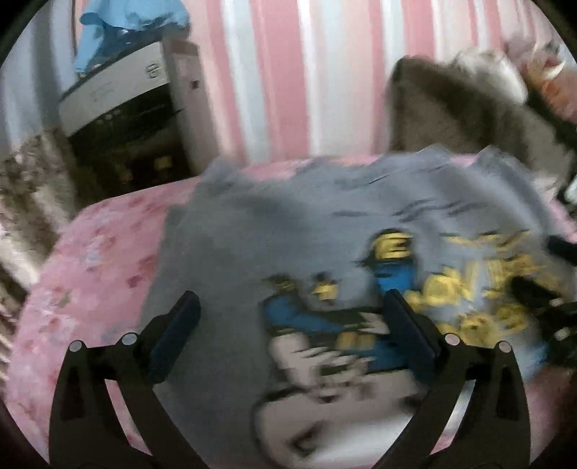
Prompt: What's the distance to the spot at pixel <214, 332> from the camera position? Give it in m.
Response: roughly 0.104 metres

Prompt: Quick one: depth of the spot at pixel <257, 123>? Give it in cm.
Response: roughly 70.7 centimetres

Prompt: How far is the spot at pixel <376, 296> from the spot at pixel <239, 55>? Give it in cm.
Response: roughly 75.4 centimetres

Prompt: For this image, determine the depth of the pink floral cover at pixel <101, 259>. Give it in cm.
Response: roughly 21.4 centimetres

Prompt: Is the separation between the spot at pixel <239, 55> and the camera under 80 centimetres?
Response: yep

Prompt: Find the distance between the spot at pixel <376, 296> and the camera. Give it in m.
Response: roughly 0.112 metres

